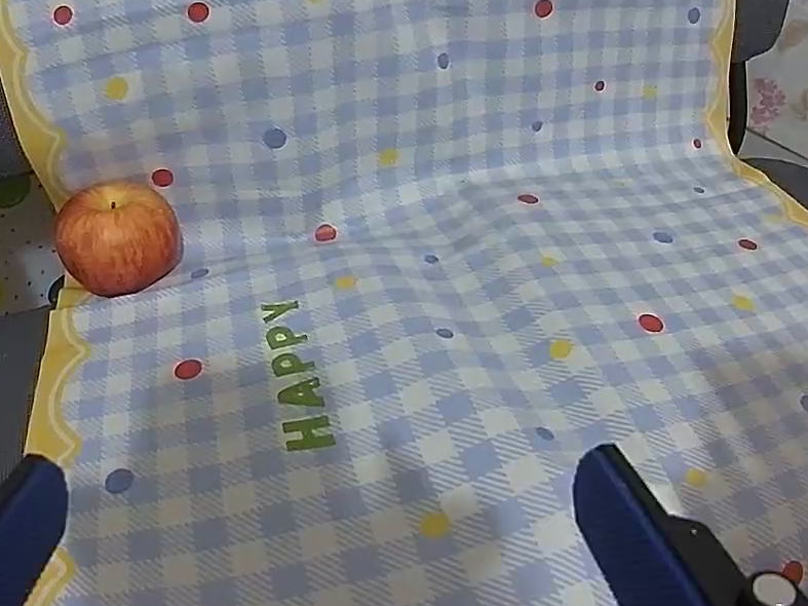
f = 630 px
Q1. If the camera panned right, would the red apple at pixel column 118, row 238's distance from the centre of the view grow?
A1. yes

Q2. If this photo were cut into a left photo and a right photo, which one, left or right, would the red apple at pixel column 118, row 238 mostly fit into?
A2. left

